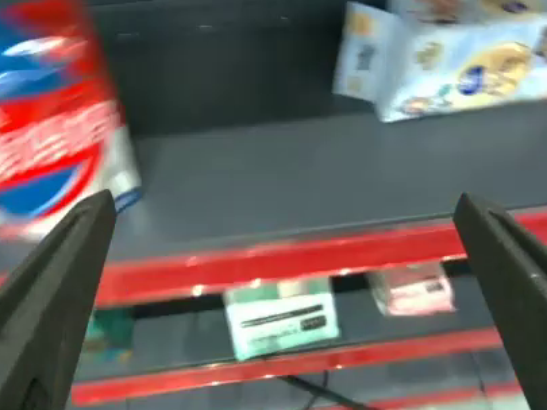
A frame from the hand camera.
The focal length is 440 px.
> please estimate depth for pixel (239, 232)
Use cm.
38.1
> From where the camera stands, is pixel (173, 312) or pixel (458, 185) closer?
pixel (458, 185)
> Depth reading at pixel (355, 381) in cm?
111.4
> how far is it pixel (173, 312) to pixel (299, 290)
Use cm.
22.3
> By what amount is pixel (299, 290) deeper than pixel (422, 46) in cm?
32.4
> Pixel (458, 185) from pixel (355, 381), distance in cm?
83.8
